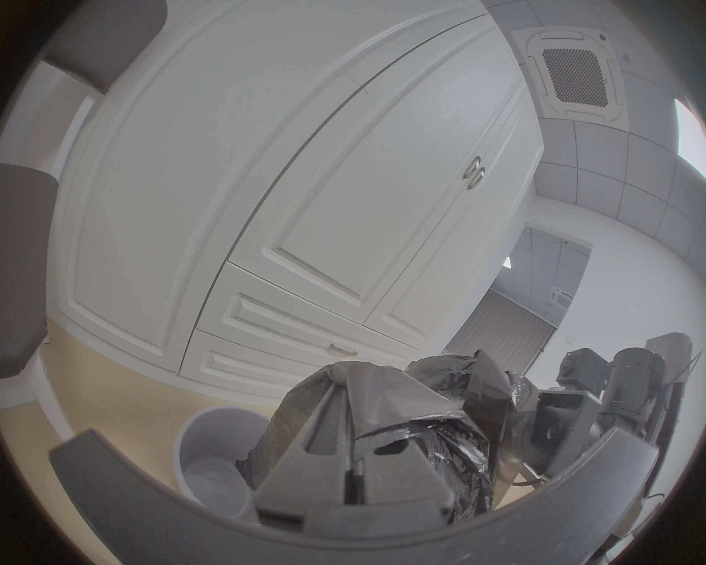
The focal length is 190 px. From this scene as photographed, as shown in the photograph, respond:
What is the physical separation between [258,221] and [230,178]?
93 mm

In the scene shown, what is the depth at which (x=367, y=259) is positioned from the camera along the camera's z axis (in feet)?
1.54

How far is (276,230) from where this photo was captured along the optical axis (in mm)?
348

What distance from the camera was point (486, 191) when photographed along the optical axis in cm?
56.1

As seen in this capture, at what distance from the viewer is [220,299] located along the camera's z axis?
352 mm

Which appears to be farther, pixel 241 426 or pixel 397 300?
pixel 397 300

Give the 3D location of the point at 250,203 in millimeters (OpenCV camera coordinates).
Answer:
(-186, -145, 306)

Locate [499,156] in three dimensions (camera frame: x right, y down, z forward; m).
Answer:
(0.542, -0.471, 0.514)

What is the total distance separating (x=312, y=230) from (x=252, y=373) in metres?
0.42

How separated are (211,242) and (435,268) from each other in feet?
2.03

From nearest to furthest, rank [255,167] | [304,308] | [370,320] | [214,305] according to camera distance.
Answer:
[255,167]
[214,305]
[304,308]
[370,320]

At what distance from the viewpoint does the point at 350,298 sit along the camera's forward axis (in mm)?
503

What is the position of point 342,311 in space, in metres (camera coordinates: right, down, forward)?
(-0.029, 0.076, 0.509)

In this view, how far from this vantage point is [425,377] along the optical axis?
0.12m

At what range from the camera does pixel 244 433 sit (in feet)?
1.01

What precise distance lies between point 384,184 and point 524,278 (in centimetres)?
537.1

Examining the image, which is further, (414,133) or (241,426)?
(414,133)

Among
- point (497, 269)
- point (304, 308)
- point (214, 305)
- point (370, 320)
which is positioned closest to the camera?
point (214, 305)

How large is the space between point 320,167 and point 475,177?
1.681ft

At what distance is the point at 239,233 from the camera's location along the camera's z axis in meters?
0.32

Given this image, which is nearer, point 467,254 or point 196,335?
point 196,335

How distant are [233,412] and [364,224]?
0.48 m

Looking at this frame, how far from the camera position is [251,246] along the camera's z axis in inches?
13.36
